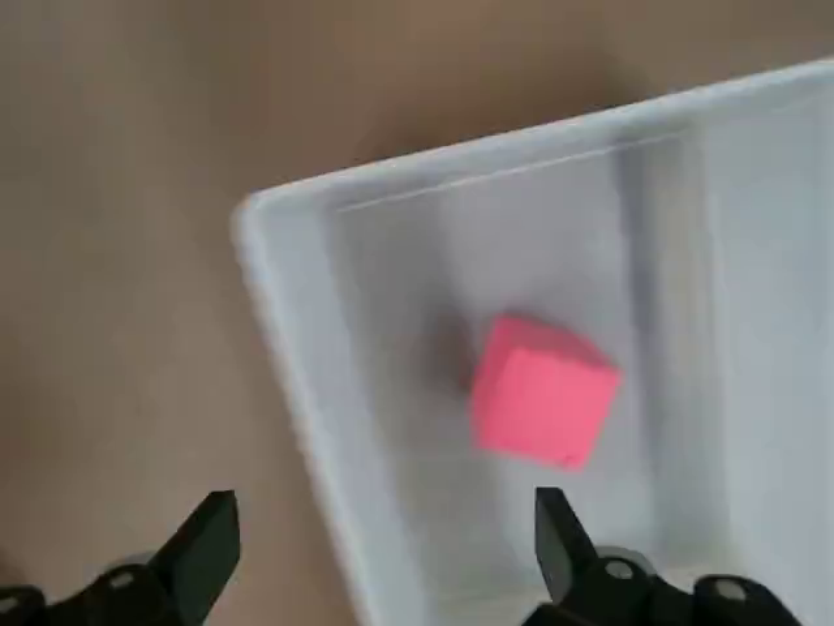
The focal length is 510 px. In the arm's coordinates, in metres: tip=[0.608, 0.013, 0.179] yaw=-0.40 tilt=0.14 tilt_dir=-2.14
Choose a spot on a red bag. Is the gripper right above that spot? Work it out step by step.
Red bag: pixel (542, 390)
Going straight down, the gripper lands at: (412, 334)
Error right in the picture ≈ 0.070 m
Error up in the picture ≈ -0.011 m
Picture right, in the arm's axes = (cos(yaw), sin(yaw)) = (cos(-0.40), sin(-0.40)) = (0.921, -0.389)
Picture up, in the arm's axes = (-sin(yaw), cos(yaw)) = (0.389, 0.921)
Move = error right * picture right + error up * picture up = 0.070 * (0.921, -0.389) + (-0.011) * (0.389, 0.921) = (0.060, -0.037) m
Goal = tip + move = (0.608, 0.013) + (0.060, -0.037) = (0.668, -0.024) m
Distance to move = sqrt(0.060^2 + (-0.037)^2) = 0.070 m
Lined up (within 0.02 m)? 0.070 >= 0.02, so no
